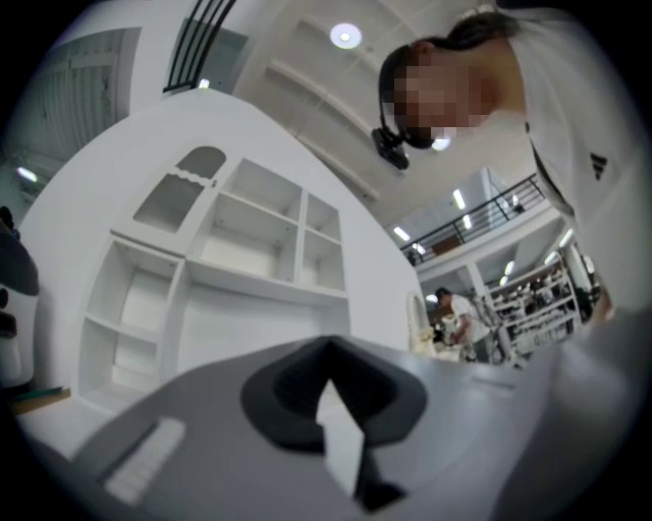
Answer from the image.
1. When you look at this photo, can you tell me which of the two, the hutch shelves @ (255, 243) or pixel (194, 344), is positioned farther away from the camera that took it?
The hutch shelves @ (255, 243) is the farther one.
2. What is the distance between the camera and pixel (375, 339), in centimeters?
About 106.2 centimeters from the camera.
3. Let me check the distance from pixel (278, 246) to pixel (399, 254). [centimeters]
Approximately 189.5 centimeters.
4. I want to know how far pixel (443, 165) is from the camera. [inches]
I'd estimate 153.0 inches.
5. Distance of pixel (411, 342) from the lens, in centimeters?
137.7 centimeters from the camera.
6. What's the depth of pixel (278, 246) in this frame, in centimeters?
Estimated at 87.3 centimeters.
